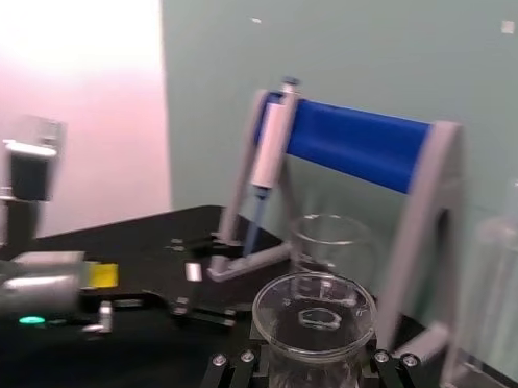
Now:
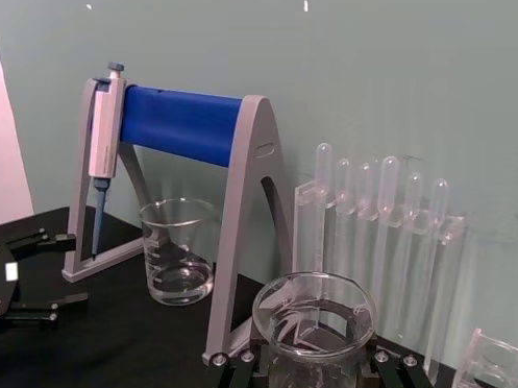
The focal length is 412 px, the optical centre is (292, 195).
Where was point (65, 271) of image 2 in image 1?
[211, 270]
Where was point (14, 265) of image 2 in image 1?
[193, 265]
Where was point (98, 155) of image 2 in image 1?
[265, 165]
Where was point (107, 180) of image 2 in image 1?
[267, 190]
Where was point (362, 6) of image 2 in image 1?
out of view
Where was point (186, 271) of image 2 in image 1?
hidden
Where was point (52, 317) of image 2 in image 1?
[228, 323]
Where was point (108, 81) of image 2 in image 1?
[283, 94]
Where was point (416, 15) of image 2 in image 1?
out of view
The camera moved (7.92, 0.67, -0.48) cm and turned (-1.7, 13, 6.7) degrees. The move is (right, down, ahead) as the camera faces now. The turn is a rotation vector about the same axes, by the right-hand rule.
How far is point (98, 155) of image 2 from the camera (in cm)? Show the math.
In image 1: (265, 165)
Lens distortion: small
Corrected for the turn = (265, 165) rotated by (1.7, -13, -6.7) degrees = (164, 160)
Disparity in x = 164 - 98 = 66 px
Pixels from centre = 164 - 292 = -128 px
Depth = (focal length * move right - pixels from centre * move ahead) / disparity = (412 * 7.92 - (-128) * (-0.48)) / 66 = (3263.04 - 61.44) / 66 = 3201.6 / 66 = 48.5 cm
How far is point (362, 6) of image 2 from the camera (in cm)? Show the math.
In image 1: out of view, so can't triangulate
Estimated depth ~ 38.6 cm
